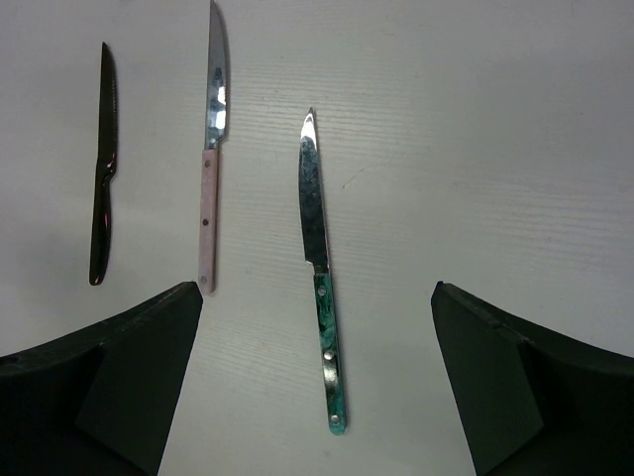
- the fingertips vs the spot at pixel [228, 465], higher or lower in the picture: higher
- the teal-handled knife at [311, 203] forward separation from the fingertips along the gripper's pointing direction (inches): 5
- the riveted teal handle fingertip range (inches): 6
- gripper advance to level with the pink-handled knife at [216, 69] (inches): 9
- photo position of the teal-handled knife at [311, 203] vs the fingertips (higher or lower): higher
